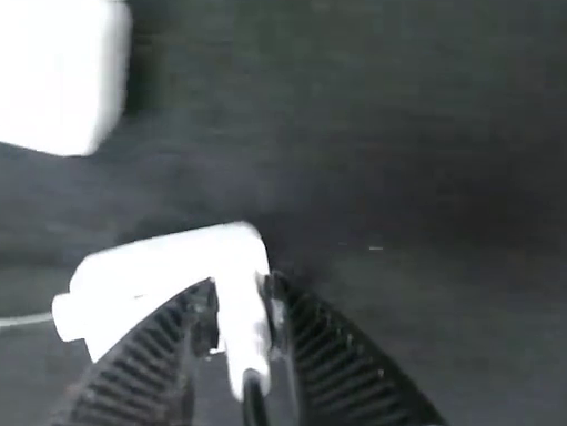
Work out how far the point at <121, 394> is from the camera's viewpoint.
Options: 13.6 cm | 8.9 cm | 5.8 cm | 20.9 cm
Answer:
8.9 cm
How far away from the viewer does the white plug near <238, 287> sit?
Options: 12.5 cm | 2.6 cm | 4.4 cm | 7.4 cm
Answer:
12.5 cm
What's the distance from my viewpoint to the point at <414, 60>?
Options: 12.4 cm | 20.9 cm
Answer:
12.4 cm
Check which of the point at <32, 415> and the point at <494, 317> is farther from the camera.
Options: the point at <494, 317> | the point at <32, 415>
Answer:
the point at <32, 415>
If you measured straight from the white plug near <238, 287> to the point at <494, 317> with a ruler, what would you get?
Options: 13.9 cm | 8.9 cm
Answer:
8.9 cm
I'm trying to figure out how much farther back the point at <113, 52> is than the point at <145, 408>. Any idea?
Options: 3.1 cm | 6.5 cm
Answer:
3.1 cm
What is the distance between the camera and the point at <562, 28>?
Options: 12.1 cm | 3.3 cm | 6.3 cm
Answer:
12.1 cm
